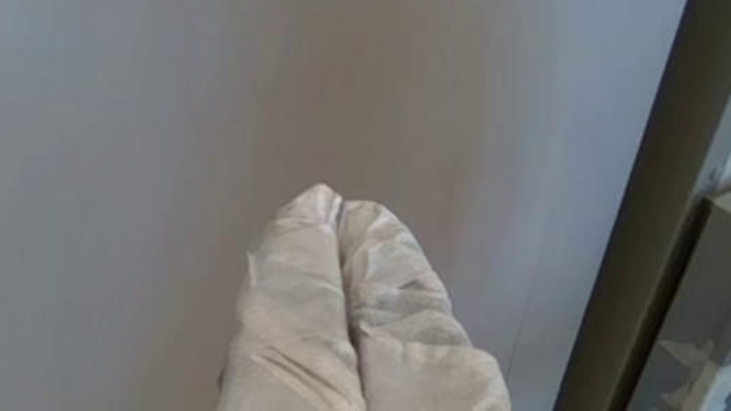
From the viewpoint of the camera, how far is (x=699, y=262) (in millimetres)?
634

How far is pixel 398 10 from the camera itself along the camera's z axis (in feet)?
1.297

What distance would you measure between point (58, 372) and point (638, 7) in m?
0.348

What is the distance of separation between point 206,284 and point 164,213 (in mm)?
53

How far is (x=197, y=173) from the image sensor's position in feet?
1.233

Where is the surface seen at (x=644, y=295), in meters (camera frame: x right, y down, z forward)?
(0.197, 0.065, 0.673)

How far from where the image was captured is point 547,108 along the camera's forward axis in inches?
19.75

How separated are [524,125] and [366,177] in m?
0.103

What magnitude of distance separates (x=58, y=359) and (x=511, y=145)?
0.857 ft

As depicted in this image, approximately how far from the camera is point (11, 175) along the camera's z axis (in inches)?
12.70

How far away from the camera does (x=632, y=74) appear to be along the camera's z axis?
0.536 m

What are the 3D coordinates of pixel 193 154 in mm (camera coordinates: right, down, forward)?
(-71, -21, 369)

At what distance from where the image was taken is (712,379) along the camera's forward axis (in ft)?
2.124

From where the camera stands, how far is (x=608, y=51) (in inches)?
20.02

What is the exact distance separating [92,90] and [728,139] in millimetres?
426

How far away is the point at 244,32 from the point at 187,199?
0.076 metres

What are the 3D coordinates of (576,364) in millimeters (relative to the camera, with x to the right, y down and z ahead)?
(167, 128, 747)

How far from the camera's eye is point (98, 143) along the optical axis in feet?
1.111
